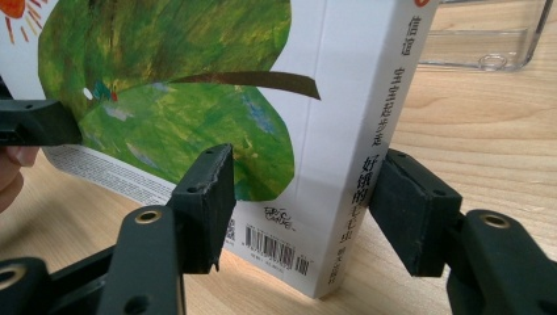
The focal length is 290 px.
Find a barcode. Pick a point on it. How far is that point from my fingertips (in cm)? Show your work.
Where the fingertips would meet: pixel (300, 174), depth ~ 11.2 cm
Barcode: pixel (262, 243), depth ~ 11.1 cm
Ahead = object depth - fingertip depth = 11.1 - 11.2 = -0.1 cm
Right of the fingertips ~ -1.5 cm
Down from the fingertips ~ 2.7 cm
Total distance = sqrt(ahead**2 + right**2 + down**2) = sqrt((-0.1)**2 + (-1.5)**2 + 2.7**2) = 3.1 cm
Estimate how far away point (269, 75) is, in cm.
7.5
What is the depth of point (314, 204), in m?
0.086
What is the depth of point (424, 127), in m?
0.177
